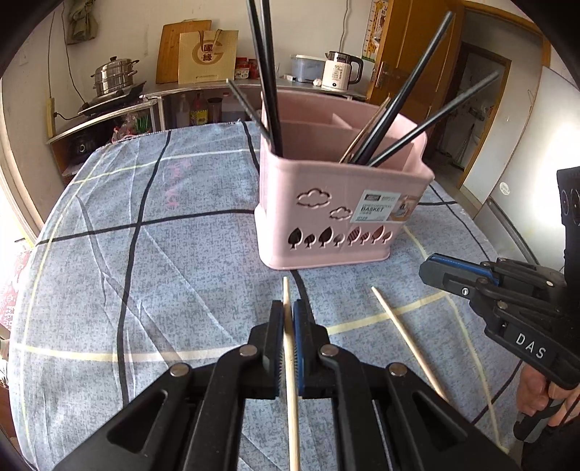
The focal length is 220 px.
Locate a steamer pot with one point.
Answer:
[112, 78]

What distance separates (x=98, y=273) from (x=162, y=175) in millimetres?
177

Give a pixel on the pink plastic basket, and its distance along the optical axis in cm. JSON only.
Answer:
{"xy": [337, 203], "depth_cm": 16.4}

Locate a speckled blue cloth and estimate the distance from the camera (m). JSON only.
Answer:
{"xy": [145, 283], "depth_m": 0.175}

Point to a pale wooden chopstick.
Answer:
(290,348)

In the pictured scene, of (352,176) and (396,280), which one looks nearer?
(352,176)

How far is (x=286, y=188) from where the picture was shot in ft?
0.482

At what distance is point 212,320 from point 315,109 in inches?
8.28

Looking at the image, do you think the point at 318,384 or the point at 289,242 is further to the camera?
the point at 289,242

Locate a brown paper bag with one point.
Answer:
(207, 54)

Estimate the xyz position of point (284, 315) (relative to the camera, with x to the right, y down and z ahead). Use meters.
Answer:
(-0.001, 0.037, 0.120)

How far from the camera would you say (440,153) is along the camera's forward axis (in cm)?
256.0

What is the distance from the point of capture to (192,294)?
0.175 m

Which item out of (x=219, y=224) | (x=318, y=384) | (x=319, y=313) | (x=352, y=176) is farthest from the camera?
(x=219, y=224)

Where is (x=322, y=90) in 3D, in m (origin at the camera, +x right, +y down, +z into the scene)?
(0.184, -0.821, 0.928)

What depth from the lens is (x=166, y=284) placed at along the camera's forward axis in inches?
7.00

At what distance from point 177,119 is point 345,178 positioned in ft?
4.548

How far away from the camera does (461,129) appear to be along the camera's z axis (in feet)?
7.632

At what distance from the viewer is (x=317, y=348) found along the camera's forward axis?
0.267 feet

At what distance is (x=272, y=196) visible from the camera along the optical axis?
15.8 cm

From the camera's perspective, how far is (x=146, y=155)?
0.321 m

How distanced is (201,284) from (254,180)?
0.164m
